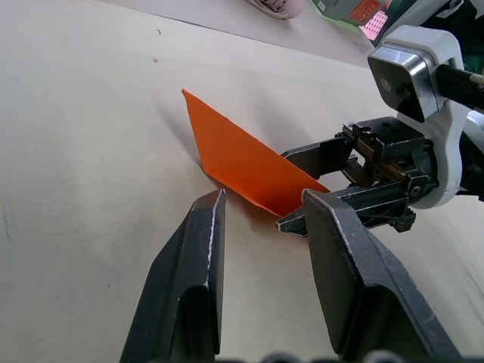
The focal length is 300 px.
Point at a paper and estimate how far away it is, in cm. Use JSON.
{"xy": [236, 159], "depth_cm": 19.3}
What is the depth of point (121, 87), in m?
0.201
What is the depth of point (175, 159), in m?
0.191
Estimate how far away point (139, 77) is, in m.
0.216
